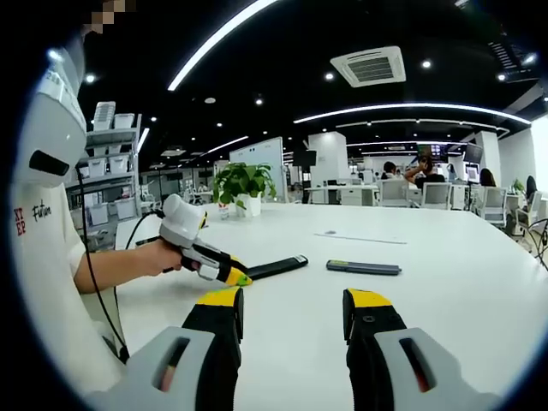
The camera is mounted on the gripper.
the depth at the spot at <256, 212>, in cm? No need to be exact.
The depth of the spot at <256, 212> is 97 cm.
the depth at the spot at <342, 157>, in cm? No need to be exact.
The depth of the spot at <342, 157> is 530 cm.
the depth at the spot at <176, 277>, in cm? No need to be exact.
The depth of the spot at <176, 277> is 31 cm.
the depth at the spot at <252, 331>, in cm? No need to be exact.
The depth of the spot at <252, 331> is 19 cm.
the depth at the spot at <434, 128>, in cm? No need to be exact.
The depth of the spot at <434, 128> is 398 cm.
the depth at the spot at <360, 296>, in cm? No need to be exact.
The depth of the spot at <360, 296> is 9 cm.
